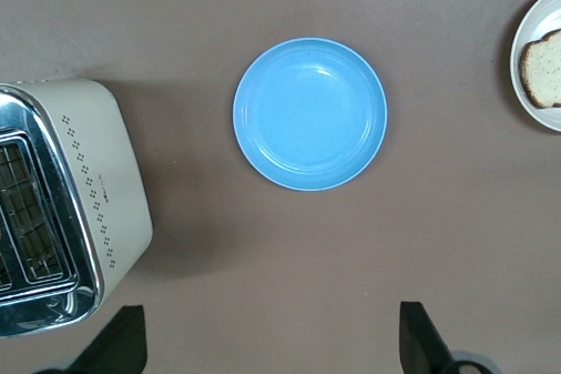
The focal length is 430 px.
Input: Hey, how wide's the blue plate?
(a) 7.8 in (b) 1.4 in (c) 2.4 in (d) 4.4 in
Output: a
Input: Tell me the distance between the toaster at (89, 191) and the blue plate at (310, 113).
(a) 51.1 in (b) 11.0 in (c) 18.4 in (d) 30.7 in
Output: b
